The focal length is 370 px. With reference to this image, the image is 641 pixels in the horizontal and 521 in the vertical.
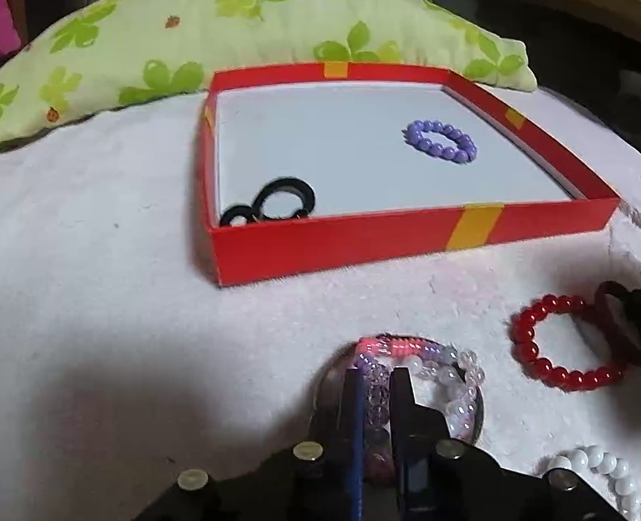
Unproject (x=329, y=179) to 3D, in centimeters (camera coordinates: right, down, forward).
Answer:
(0.5, -5.0, 22.2)

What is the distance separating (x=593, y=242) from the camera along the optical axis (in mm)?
200

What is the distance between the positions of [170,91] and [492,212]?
0.37m

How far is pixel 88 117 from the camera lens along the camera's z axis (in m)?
0.35

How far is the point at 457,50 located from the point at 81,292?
510 mm

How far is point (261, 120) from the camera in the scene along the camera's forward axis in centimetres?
28.7

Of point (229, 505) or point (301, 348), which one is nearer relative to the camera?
point (229, 505)

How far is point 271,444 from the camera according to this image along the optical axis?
0.12m

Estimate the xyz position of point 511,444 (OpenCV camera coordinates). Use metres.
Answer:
(0.071, 0.070, 0.112)

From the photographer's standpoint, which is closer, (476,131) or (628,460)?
(628,460)

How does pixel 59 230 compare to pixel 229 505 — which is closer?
pixel 229 505

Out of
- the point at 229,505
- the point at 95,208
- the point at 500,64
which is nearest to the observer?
the point at 229,505

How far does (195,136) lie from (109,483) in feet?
0.86

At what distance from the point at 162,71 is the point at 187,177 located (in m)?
0.21

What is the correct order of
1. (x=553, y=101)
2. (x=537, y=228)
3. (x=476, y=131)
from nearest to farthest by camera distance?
(x=537, y=228) < (x=476, y=131) < (x=553, y=101)

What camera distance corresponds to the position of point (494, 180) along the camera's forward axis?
0.24 meters

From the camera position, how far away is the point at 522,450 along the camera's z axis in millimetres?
110

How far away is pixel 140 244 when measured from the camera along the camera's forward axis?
189mm

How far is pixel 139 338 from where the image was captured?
14.5 cm

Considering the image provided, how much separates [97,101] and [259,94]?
20.2 centimetres

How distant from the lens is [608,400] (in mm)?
120

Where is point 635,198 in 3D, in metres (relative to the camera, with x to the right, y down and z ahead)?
(0.316, -0.071, 0.267)

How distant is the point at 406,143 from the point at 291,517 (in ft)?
0.84
